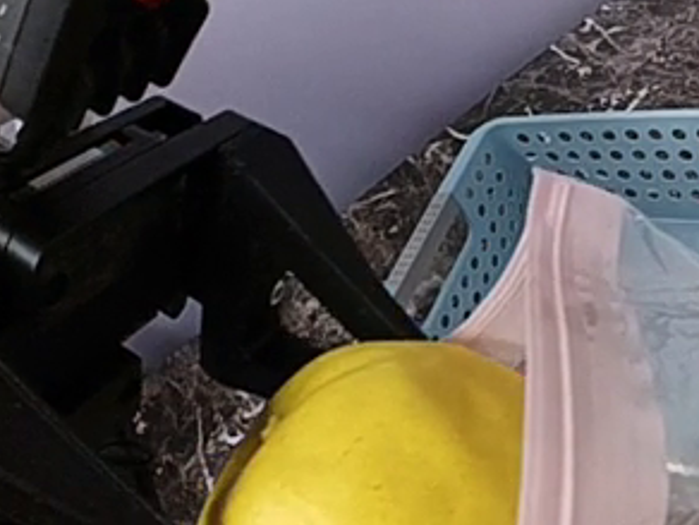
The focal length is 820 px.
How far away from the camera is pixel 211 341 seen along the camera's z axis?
20.6 cm

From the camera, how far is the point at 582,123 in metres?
0.465

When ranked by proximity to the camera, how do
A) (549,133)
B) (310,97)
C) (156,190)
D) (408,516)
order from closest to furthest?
(408,516), (156,190), (549,133), (310,97)

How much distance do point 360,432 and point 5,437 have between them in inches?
2.16

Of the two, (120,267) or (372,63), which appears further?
(372,63)

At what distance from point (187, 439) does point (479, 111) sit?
0.352 m

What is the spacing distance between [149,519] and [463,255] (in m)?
0.388

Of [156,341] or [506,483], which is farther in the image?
[156,341]

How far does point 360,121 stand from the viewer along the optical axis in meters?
0.696

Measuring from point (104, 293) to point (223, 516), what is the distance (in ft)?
0.203

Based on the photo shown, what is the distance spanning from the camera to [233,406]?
1.940 feet

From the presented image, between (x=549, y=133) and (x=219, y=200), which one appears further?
(x=549, y=133)

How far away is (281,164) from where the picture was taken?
0.182 m

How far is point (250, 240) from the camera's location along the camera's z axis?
0.182 m

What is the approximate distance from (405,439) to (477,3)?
62.6cm

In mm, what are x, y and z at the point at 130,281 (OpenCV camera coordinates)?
(-48, 4, 177)

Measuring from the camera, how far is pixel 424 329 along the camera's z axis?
46.8 centimetres

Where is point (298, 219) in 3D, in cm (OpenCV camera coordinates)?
(-1.1, -0.9, 17.4)

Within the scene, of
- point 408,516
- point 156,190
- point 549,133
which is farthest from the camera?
point 549,133

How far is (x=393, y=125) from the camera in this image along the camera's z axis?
70.8 cm

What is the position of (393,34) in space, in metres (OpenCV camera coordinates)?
(0.035, -0.191, 0.671)

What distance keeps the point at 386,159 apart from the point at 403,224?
112 millimetres

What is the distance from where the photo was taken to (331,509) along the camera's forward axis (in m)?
0.118
